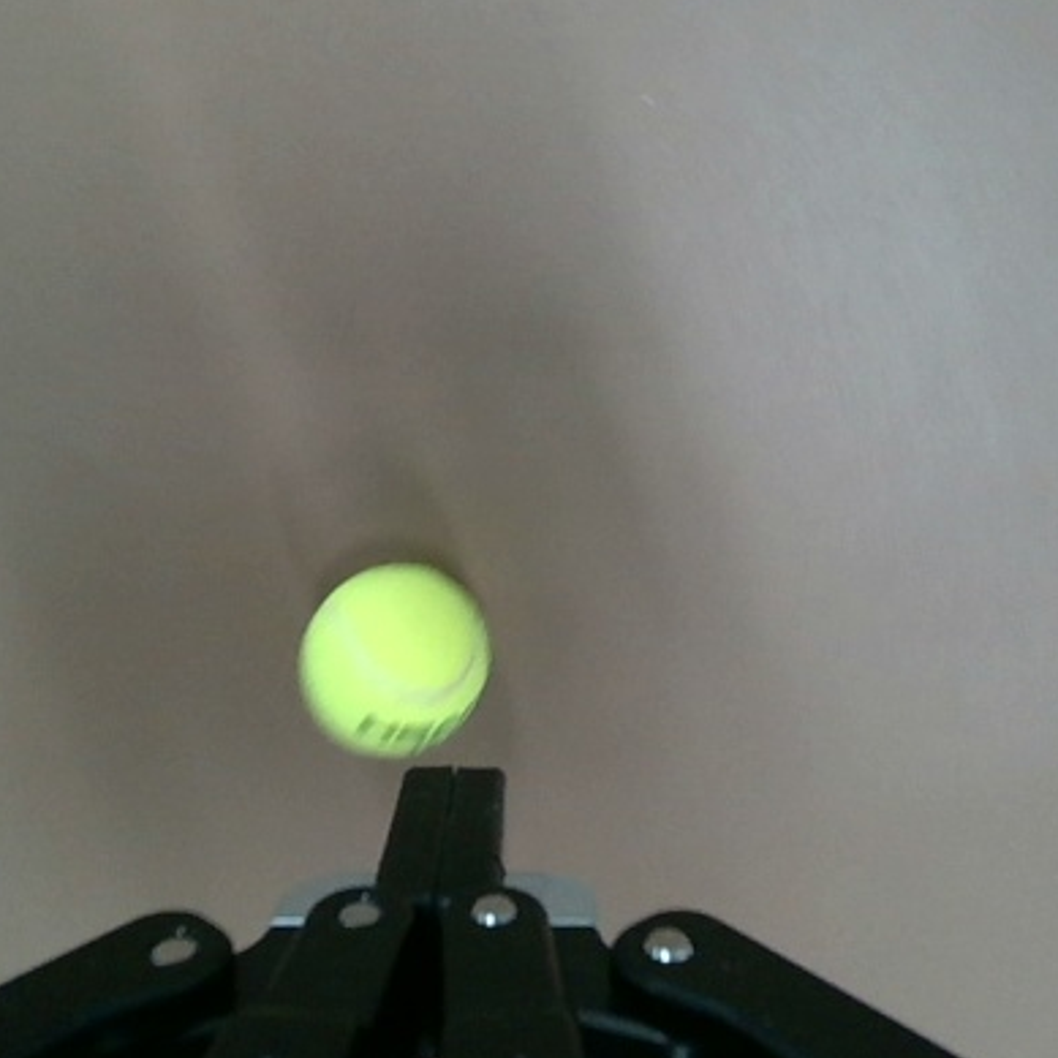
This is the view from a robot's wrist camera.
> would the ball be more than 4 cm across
yes
